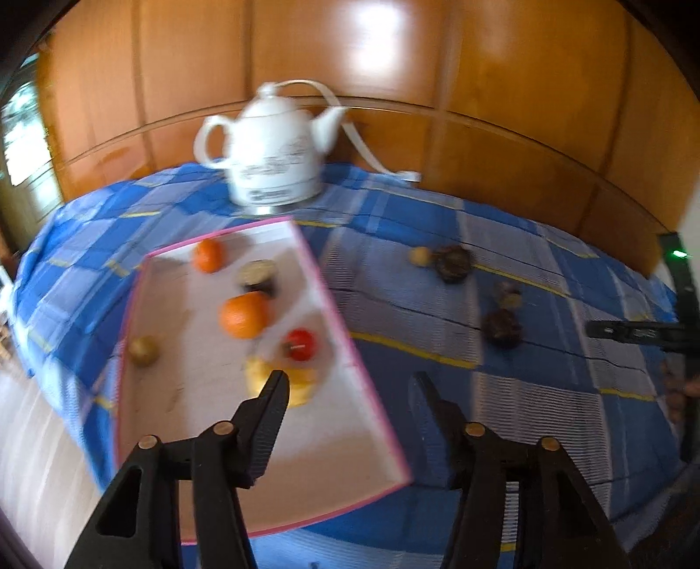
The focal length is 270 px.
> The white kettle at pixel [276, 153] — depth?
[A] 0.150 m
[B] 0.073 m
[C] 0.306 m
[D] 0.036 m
[C]
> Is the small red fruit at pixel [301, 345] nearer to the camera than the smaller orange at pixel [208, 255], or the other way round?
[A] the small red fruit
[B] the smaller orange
[A]
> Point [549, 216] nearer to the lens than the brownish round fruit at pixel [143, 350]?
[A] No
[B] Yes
[A]
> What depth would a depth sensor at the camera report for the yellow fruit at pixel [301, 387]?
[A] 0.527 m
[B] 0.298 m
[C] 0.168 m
[C]
